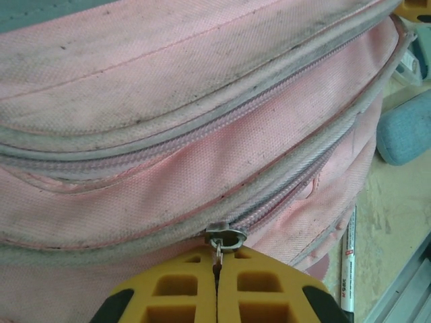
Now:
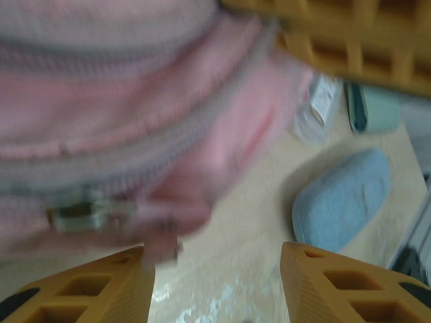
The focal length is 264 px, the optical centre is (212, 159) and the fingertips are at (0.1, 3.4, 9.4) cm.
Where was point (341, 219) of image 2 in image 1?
[413, 132]
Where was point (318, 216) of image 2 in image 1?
[395, 128]
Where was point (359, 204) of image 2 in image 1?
[427, 124]
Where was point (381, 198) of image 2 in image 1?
out of view
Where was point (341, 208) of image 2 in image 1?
[412, 125]
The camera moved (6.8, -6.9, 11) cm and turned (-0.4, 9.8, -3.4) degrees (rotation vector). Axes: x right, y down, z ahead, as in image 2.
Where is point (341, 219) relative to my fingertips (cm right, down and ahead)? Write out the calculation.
In image 1: (413, 132)
Lens distortion: small
Without the rotation = (413, 132) rotated by (0.4, -9.8, 3.4) degrees = (351, 143)
Disparity in y = 143 - 219 = -76 px
Pixels from centre = 143 - 159 = -16 px
Depth = (focal length × move down - pixels from centre × move ahead) / disparity = (264 × (-6.9) - (-16) × 11) / (-76) = (-1821.6 - (-176)) / (-76) = -1645.6 / (-76) = 21.7 cm
Right of the camera = (x - centre x) × depth / focal length = (341 - 212) × 21.7 / 264 = 10.6 cm
Down from the camera = (y - centre y) × depth / focal length = (219 - 159) × 21.7 / 264 = 4.9 cm
Offset = (right, down, depth) - fingertips = (10.6, 4.9, 21.7) - (0.1, 3.4, 9.4) = (10.5, 1.5, 12.3) cm
Between the fingers? no
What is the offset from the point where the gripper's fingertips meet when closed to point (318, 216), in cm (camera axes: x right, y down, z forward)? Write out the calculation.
In image 1: (395, 128)
Lens distortion: small
Without the rotation = (395, 128) rotated by (0.4, -9.8, 3.4) degrees = (336, 138)
Disparity in y = 138 - 216 = -78 px
Pixels from centre = 138 - 159 = -21 px
Depth = (focal length × move down - pixels from centre × move ahead) / disparity = (264 × (-6.9) - (-21) × 11) / (-78) = (-1821.6 - (-231)) / (-78) = -1590.6 / (-78) = 20.4 cm
Right of the camera = (x - centre x) × depth / focal length = (318 - 212) × 20.4 / 264 = 8.2 cm
Down from the camera = (y - centre y) × depth / focal length = (216 - 159) × 20.4 / 264 = 4.4 cm
Offset = (right, down, depth) - fingertips = (8.2, 4.4, 20.4) - (0.1, 3.4, 9.4) = (8.1, 1.0, 11.0) cm
Between the fingers? no
